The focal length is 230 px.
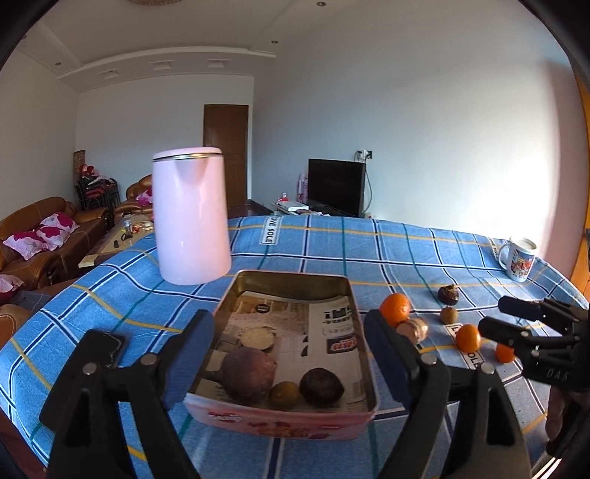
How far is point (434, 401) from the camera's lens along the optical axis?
4.7 centimetres

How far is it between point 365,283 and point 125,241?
1675 mm

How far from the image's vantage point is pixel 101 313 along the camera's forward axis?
0.218 metres

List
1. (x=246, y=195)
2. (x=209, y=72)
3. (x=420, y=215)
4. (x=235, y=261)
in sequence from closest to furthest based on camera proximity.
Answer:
(x=235, y=261), (x=420, y=215), (x=209, y=72), (x=246, y=195)

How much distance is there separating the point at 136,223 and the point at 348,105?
221.9cm

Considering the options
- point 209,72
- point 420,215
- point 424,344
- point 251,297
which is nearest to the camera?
point 424,344

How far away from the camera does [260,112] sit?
3656 mm

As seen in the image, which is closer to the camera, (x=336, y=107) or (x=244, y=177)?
(x=336, y=107)

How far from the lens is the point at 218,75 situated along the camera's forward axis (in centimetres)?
334.6

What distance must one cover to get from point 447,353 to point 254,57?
4232 millimetres

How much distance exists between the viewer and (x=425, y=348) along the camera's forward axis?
0.219 meters

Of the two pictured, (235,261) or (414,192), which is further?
(414,192)

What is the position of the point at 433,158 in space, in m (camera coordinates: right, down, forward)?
(0.914, -0.548, 1.241)

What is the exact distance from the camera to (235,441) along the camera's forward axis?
0.120 meters

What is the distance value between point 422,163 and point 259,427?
1.638 metres

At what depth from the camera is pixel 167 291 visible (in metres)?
0.312

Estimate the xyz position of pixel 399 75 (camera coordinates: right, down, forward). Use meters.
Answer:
(0.798, -1.251, 1.257)

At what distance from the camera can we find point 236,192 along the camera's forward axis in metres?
4.403

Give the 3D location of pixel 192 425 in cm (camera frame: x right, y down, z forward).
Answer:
(-8.3, 15.2, 12.5)

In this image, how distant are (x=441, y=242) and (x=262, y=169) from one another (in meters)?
3.701

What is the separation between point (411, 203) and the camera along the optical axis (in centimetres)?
146.8

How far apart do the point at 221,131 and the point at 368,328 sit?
14.878ft
